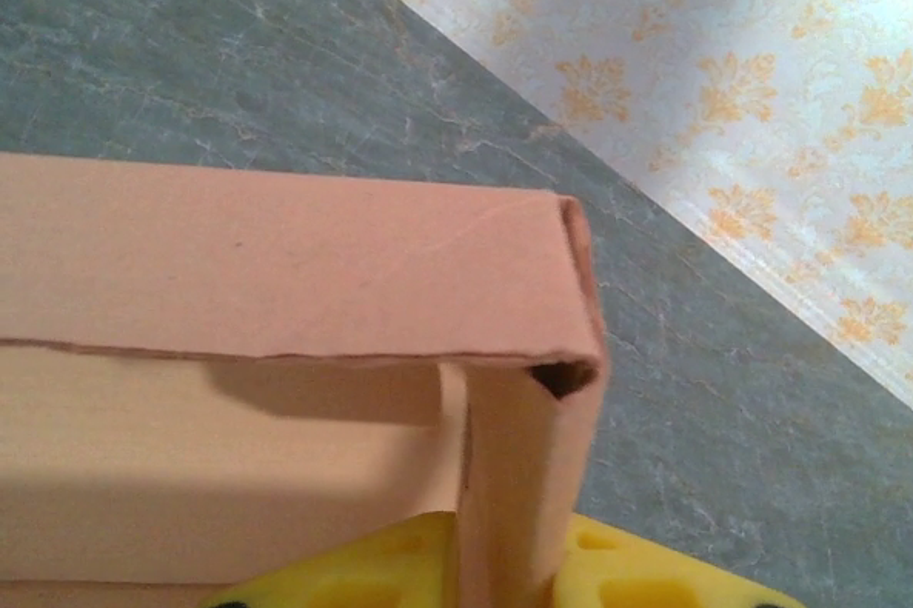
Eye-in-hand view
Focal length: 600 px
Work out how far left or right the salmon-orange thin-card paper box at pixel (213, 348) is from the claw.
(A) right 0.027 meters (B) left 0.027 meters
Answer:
B
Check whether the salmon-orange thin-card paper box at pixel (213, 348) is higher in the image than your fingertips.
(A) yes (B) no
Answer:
A
